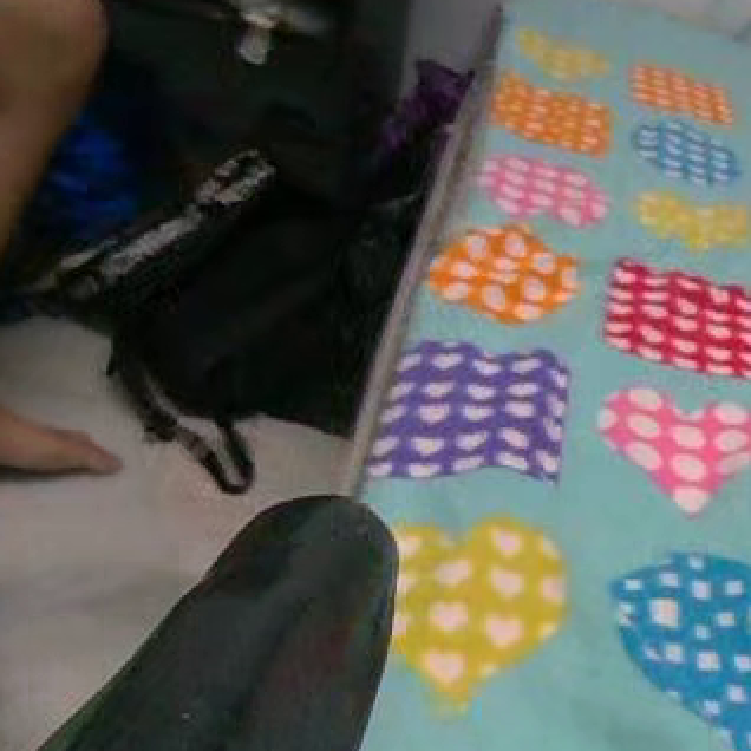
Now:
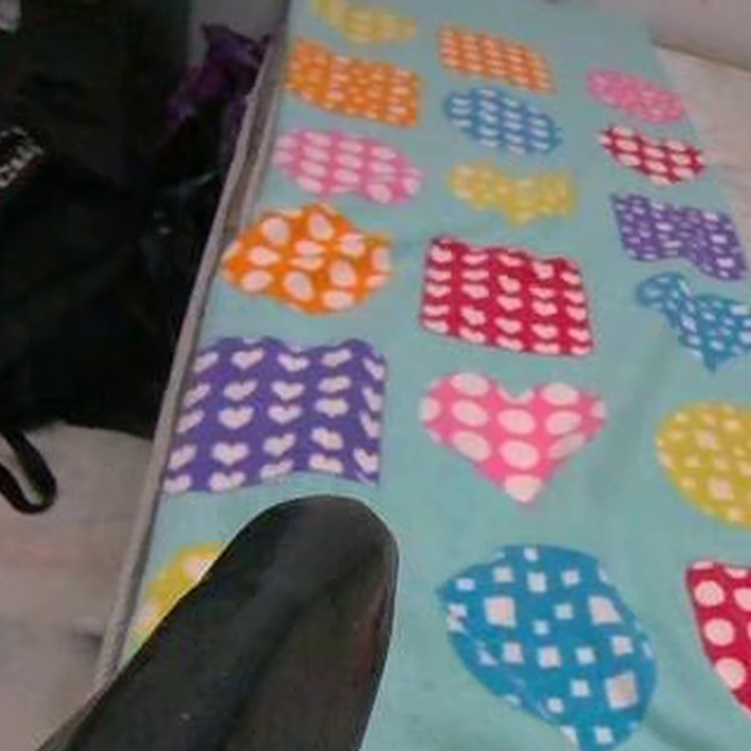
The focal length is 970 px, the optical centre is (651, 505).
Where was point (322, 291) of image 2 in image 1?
[514, 304]
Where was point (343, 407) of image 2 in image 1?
[530, 411]
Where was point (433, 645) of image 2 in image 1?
[602, 637]
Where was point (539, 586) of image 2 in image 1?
[703, 593]
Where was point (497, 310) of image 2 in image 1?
[674, 331]
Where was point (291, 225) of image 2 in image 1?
[490, 242]
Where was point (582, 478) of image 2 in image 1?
[748, 494]
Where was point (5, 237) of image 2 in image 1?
[234, 245]
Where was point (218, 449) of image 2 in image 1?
[417, 441]
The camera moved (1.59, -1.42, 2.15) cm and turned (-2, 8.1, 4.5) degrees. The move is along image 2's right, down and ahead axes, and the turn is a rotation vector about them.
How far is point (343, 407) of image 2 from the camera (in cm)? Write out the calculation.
In image 1: (530, 411)
Lens distortion: small
Without the rotation = (530, 411) rotated by (2, -8.1, -4.5) degrees = (378, 389)
Parallax in x = 378 − 343 = 35 px
Pixels from centre = 378 − 651 = -273 px
Depth = (focal length × move right − pixels from centre × move ahead) ÷ parallax = (970 × 1.59 − (-273) × 2.15) ÷ 35 = (1542.3 − (-586.95)) ÷ 35 = 2129.25 ÷ 35 = 60.8 cm
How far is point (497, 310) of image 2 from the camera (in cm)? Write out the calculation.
In image 1: (674, 331)
Lens distortion: small
Without the rotation = (674, 331) rotated by (2, -8.1, -4.5) degrees = (521, 298)
Parallax in x = 521 − 497 = 24 px
Pixels from centre = 521 − 651 = -130 px
Depth = (focal length × move right − pixels from centre × move ahead) ÷ parallax = (970 × 1.59 − (-130) × 2.15) ÷ 24 = (1542.3 − (-279.5)) ÷ 24 = 1821.8 ÷ 24 = 75.9 cm
